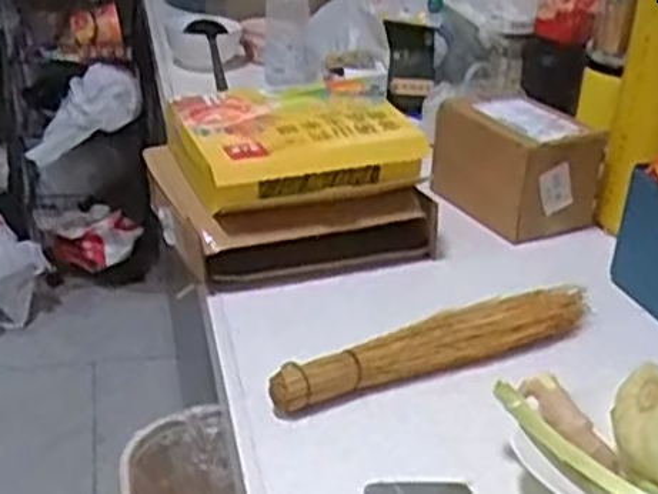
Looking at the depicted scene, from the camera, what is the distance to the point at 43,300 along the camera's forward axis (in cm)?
232.4

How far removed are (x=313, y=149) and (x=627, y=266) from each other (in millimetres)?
348

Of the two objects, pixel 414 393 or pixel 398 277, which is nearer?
pixel 414 393

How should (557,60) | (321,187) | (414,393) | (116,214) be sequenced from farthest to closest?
(116,214), (557,60), (321,187), (414,393)

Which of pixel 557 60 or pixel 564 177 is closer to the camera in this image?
pixel 564 177

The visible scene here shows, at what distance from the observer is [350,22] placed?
1.596 metres

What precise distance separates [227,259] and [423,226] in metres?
0.227

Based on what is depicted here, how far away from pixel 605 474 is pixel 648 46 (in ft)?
1.764

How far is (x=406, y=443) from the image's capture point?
74.9 centimetres

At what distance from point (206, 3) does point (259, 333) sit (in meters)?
1.253

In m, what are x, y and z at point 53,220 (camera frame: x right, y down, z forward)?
(-0.677, -0.065, 2.278)

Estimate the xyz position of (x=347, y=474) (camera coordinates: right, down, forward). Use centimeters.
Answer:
(1.4, 17.5, 71.4)

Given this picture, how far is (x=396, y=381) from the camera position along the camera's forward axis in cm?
81.0

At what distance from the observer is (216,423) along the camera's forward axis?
0.829m

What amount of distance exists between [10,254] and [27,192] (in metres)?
0.158

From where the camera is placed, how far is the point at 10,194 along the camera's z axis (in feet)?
7.498

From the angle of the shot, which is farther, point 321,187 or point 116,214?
point 116,214

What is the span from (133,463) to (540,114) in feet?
2.022

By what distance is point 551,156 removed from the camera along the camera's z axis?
41.13 inches

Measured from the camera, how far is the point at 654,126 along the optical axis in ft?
3.452

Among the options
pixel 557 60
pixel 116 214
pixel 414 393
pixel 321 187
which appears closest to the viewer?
pixel 414 393

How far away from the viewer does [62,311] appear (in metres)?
2.297

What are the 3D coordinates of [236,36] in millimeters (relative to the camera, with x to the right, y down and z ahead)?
(-157, -357, 1575)
